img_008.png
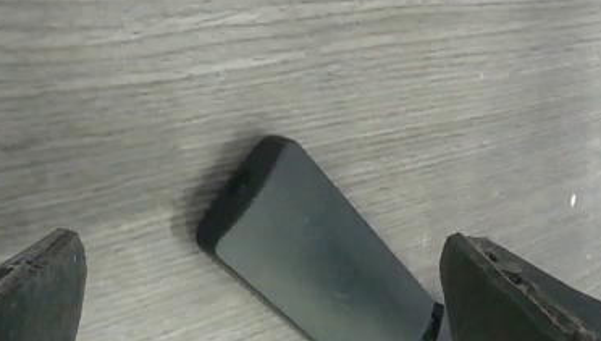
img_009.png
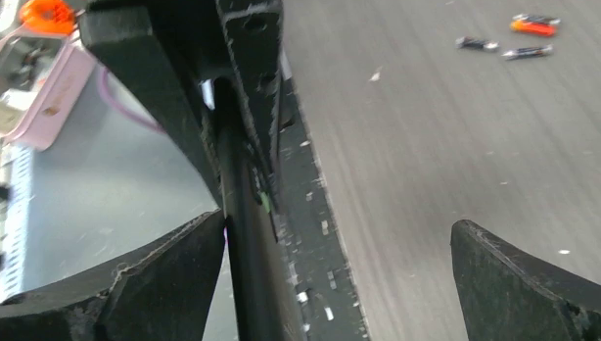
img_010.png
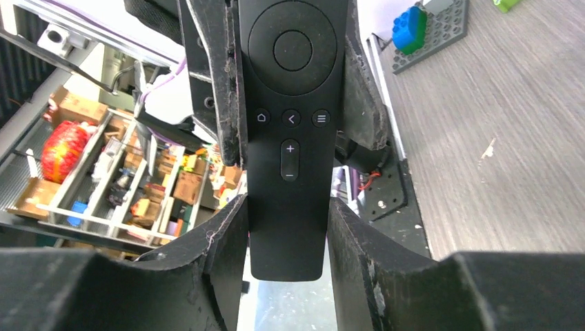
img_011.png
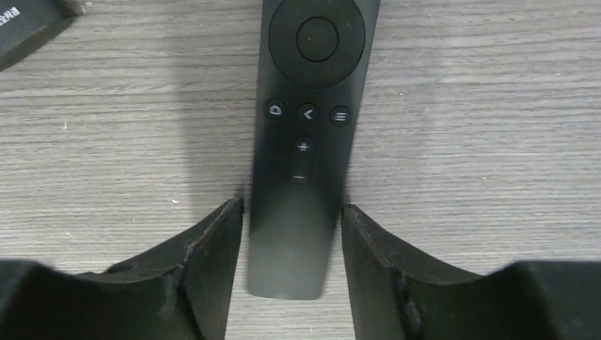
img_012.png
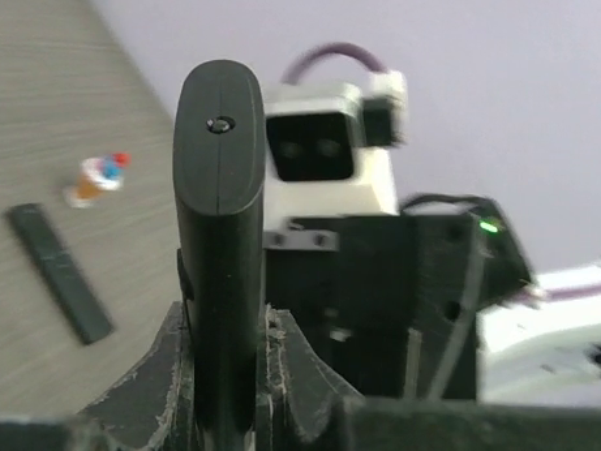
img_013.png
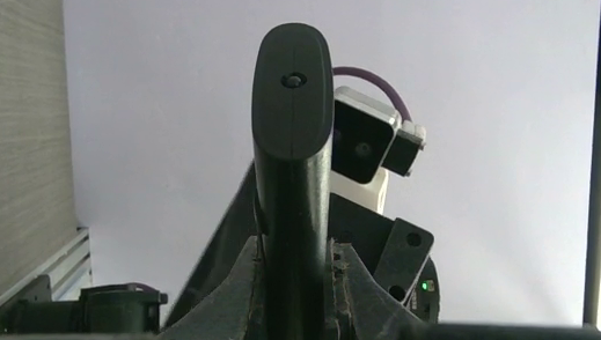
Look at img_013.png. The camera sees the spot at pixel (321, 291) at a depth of 11.2 cm.
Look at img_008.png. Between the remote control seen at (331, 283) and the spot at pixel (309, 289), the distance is 0.8 cm.
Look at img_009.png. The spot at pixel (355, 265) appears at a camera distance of 42.5 cm.
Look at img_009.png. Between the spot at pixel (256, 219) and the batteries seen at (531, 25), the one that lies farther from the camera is the batteries seen at (531, 25).
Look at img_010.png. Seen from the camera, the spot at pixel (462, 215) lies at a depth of 31.9 cm.
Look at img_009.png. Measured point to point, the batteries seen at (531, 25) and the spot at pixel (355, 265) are 31.4 cm apart.
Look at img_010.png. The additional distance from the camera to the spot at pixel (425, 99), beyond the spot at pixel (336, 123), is 30.5 cm.
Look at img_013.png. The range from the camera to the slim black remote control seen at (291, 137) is 8.3 cm.
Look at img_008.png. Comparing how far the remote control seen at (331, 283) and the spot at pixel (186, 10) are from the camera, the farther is the remote control seen at (331, 283).
